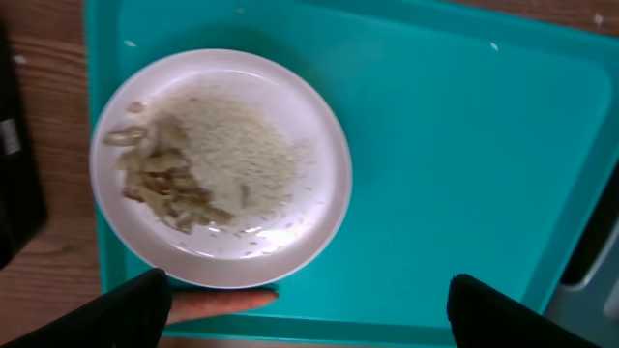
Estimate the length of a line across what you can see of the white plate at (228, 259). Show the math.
True size: about 18.7 cm
Edge pixels: (103, 109), (338, 227)
Size in the image = sqrt((338 - 103)^2 + (227 - 109)^2) = 263 px
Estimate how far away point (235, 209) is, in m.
0.249
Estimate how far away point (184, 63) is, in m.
0.206
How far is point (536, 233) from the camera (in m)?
0.294
